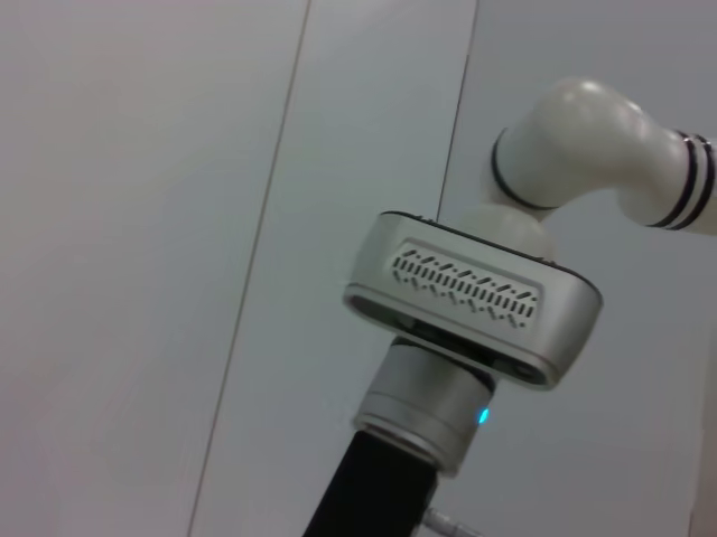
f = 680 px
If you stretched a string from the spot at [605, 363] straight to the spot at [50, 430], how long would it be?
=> about 25.2 inches
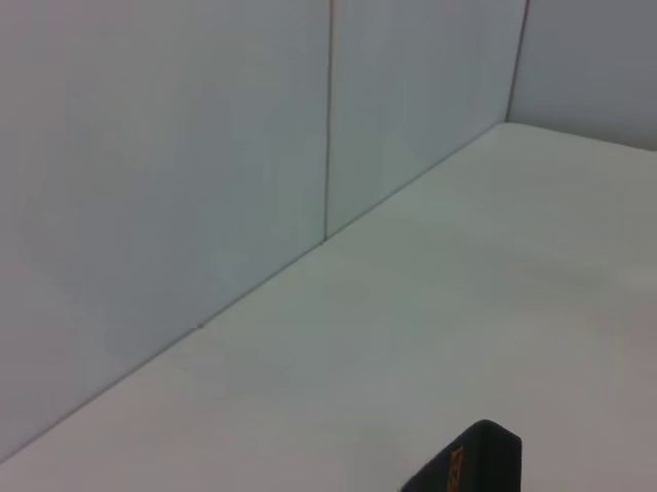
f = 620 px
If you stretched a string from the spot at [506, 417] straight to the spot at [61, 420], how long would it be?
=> about 8.6 inches
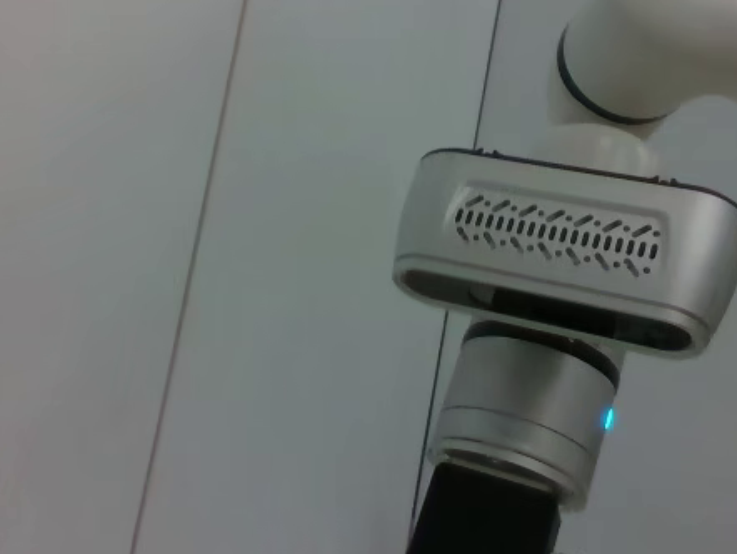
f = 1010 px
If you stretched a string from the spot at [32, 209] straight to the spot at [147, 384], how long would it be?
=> about 5.5 inches
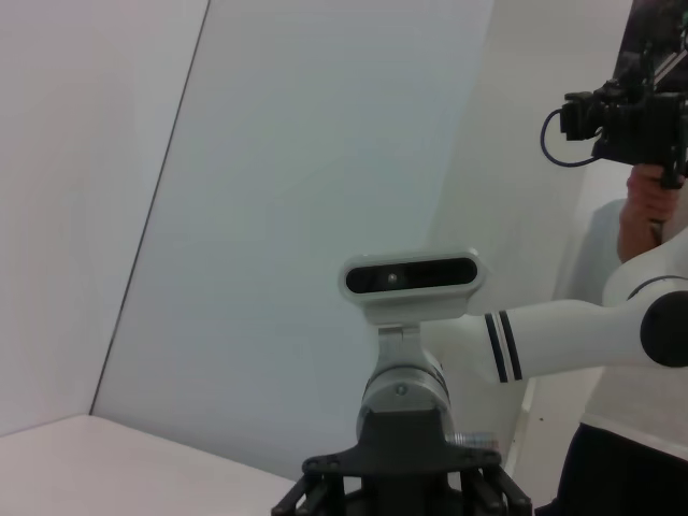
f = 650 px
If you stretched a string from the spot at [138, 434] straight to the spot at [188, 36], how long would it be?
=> about 19.9 inches
